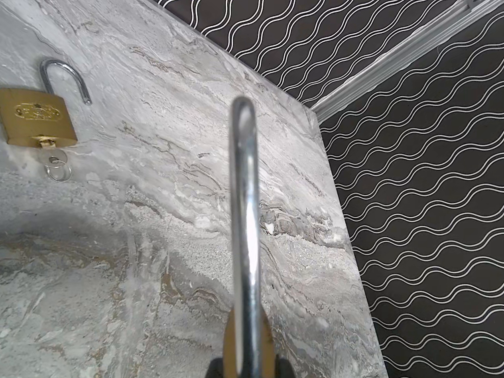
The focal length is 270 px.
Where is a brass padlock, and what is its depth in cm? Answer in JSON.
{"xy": [33, 113], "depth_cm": 21.5}
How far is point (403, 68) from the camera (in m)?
0.632
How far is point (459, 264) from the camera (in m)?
0.532
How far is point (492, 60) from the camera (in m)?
0.520
